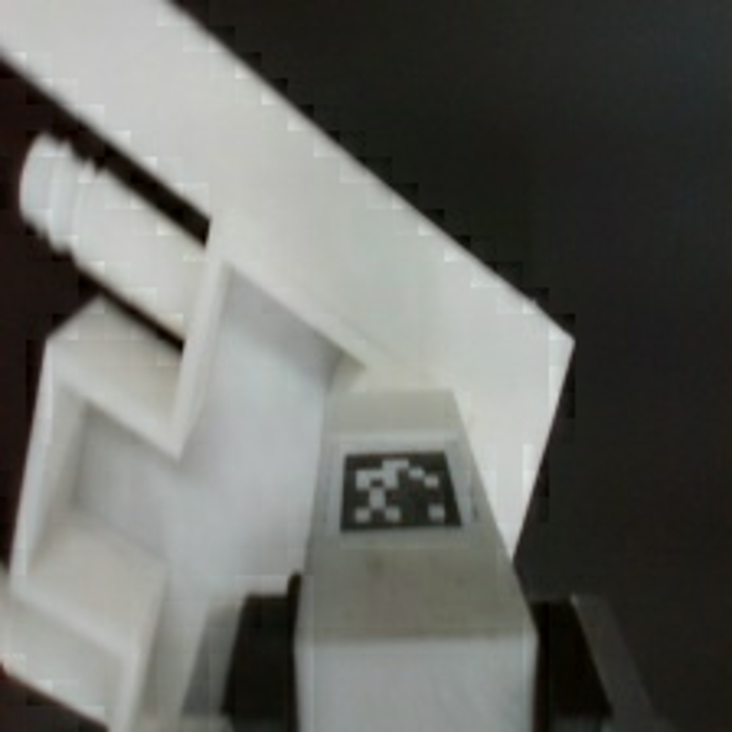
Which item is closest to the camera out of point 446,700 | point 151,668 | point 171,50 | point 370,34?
point 446,700

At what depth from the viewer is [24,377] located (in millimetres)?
155

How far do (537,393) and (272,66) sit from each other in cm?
9.0

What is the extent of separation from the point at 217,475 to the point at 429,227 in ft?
0.269

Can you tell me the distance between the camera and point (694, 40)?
0.156 m

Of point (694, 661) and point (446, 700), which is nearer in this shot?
point (446, 700)

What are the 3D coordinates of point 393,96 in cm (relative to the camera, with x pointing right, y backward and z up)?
(0.7, -15.2, 4.4)

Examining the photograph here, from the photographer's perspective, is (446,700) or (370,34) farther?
(370,34)

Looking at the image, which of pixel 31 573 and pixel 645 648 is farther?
pixel 645 648

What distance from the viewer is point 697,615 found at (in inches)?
7.26

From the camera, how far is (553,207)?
0.160m

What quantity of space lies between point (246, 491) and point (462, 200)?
8.5 cm

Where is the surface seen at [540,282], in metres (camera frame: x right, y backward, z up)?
(0.053, -0.163, 0.014)

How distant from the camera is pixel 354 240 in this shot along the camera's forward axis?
12.8cm

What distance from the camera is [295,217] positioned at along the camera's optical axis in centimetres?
12.7

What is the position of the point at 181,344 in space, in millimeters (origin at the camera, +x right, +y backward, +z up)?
(-59, -160, 3)

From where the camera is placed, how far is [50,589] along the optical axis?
0.138m

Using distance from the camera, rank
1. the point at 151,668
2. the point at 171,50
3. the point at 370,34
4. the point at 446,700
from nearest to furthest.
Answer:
the point at 446,700
the point at 171,50
the point at 370,34
the point at 151,668

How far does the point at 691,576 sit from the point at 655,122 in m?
0.091

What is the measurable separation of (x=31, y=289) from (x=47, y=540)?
0.042 meters

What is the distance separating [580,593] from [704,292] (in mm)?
69

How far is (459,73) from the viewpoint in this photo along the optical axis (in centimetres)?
15.2

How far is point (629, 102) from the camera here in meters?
0.157
